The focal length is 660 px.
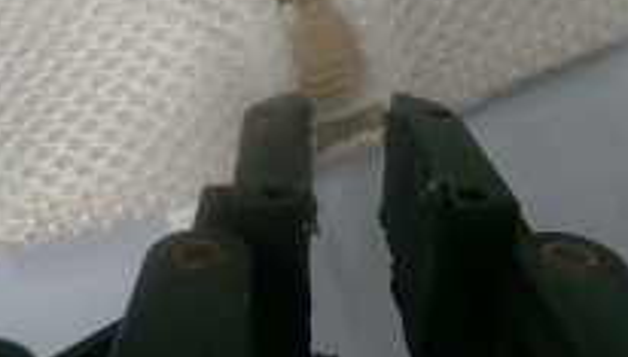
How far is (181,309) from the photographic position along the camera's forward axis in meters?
0.06

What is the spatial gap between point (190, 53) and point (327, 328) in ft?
0.23

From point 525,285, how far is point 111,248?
0.340 ft

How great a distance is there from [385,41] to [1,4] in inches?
3.15

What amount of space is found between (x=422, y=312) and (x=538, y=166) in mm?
85

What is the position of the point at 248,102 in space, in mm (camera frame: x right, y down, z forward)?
(-14, -16, 134)

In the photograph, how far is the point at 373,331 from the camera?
0.513ft

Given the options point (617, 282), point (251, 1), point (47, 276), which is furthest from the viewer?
point (47, 276)

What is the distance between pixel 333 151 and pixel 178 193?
0.112ft

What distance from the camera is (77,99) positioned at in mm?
133

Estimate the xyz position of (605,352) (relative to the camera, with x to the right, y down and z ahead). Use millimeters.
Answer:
(24, 14, 56)

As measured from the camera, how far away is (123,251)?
5.81 inches

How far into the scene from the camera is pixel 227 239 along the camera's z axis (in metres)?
0.07

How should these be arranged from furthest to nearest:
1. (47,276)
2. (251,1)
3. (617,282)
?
(47,276) → (251,1) → (617,282)

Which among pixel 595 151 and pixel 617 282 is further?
pixel 595 151

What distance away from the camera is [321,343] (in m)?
0.16

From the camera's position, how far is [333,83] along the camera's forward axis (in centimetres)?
13.3

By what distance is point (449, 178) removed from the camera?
3.06 inches

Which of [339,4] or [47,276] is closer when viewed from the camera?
[339,4]

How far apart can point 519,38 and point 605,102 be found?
0.084 ft

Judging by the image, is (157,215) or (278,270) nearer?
(278,270)

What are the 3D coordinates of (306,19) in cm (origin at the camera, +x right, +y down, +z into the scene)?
(-0.2, -3.1, 12.9)

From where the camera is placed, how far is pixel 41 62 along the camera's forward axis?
0.13 m
